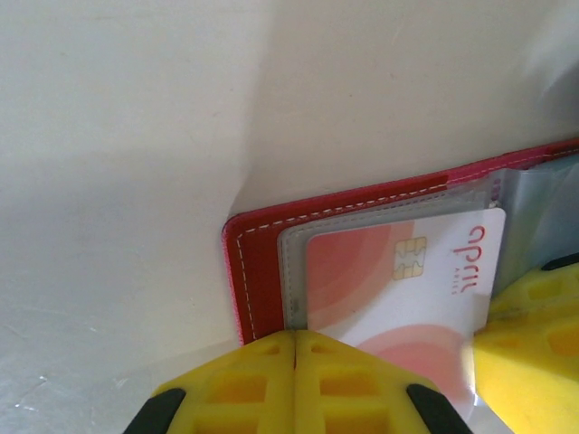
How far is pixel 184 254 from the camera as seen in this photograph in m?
0.07

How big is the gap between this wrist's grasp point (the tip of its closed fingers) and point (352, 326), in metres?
0.02

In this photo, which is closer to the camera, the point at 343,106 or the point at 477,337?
the point at 343,106

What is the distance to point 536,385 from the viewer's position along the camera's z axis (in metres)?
0.08

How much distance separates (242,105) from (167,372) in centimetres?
6.2

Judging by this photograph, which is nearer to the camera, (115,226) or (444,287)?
(115,226)

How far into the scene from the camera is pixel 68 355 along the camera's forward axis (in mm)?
71

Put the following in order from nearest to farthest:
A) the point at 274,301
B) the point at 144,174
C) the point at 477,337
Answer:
the point at 144,174, the point at 274,301, the point at 477,337

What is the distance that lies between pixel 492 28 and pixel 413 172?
0.04 meters

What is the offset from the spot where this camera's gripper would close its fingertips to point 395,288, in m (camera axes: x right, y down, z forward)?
(0.027, -0.016, 0.001)

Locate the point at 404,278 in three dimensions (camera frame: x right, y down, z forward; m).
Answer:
(0.030, 0.017, 0.094)

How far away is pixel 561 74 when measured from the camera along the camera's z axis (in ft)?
0.32

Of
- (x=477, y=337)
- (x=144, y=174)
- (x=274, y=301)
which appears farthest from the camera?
(x=477, y=337)

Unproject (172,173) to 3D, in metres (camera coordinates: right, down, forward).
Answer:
(-0.022, -0.008, 0.065)

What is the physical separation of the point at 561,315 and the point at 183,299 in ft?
0.32

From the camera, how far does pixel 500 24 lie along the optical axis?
3.27 inches

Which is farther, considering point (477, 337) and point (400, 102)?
point (477, 337)

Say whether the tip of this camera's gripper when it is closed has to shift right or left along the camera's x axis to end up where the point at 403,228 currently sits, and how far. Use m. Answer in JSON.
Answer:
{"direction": "right", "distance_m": 0.027}

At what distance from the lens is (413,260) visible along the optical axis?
9.3 centimetres

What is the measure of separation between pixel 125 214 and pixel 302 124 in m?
0.04

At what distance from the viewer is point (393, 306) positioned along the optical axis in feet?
0.32

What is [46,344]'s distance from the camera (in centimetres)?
6.8

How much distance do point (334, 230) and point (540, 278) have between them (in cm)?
7.5

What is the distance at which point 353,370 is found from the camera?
70 mm

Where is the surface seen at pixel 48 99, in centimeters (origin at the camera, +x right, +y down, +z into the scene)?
(-3.7, -1.8, 5.4)

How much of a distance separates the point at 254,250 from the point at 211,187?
17 millimetres

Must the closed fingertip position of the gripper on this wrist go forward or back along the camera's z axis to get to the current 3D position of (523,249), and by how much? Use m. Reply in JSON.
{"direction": "forward", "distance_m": 0.019}
